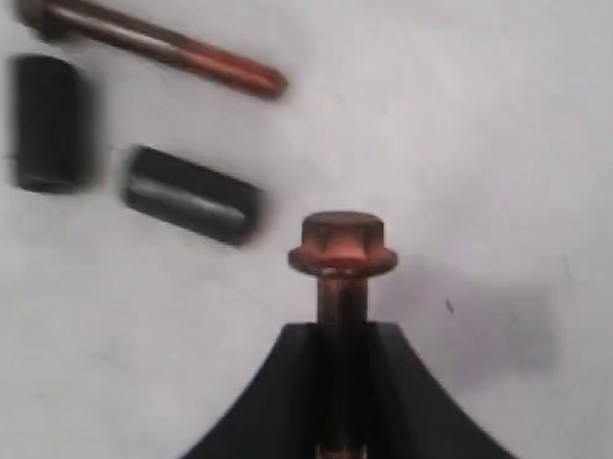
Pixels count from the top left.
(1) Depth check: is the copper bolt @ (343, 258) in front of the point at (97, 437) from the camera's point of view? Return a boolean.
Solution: true
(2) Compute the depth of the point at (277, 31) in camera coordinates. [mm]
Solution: 152
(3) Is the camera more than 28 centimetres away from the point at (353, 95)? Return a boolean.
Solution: false
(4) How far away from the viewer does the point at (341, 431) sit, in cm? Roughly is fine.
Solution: 11
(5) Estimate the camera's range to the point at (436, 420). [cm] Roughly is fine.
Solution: 8
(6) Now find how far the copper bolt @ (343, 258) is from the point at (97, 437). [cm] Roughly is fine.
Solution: 9
